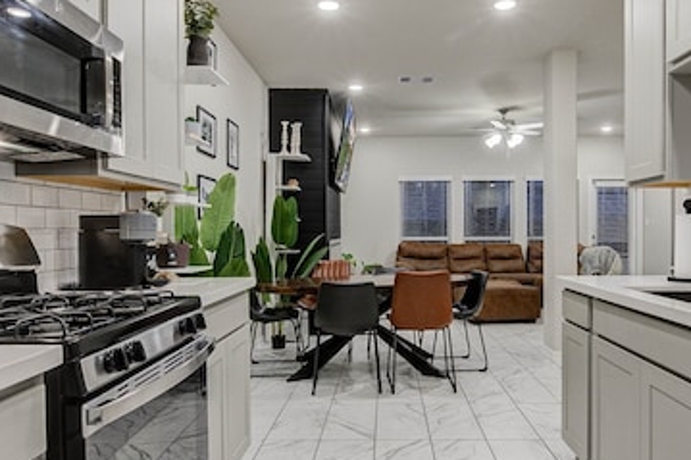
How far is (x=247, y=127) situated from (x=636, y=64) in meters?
4.20

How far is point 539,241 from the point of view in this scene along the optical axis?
9.81 meters

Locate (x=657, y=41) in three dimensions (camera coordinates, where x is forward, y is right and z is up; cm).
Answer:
(263, 137, 82)

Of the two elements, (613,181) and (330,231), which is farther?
(613,181)

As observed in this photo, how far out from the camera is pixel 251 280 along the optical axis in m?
3.04

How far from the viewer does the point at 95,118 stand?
205cm

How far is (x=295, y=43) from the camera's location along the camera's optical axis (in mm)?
5755

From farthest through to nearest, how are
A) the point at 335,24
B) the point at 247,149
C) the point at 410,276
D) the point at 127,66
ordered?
the point at 247,149, the point at 335,24, the point at 410,276, the point at 127,66

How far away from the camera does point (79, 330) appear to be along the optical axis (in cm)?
139

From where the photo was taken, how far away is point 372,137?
34.0 ft

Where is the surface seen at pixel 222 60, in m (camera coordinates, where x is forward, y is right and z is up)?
(5.35, -1.01, 1.40)

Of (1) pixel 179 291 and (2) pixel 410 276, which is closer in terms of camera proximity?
(1) pixel 179 291

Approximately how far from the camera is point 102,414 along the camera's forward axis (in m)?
1.31

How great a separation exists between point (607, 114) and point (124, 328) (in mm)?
8644

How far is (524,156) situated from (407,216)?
2210 mm

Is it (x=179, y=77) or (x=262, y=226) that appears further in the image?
(x=262, y=226)

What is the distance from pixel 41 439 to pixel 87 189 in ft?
5.47

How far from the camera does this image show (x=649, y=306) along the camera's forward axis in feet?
6.12

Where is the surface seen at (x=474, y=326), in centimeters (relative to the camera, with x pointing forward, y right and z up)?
(764, 167, -124)

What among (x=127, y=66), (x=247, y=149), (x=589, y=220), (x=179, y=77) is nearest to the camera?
(x=127, y=66)

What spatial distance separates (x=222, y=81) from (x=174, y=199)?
2.64 ft

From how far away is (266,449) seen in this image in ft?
10.4

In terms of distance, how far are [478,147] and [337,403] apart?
7.07m
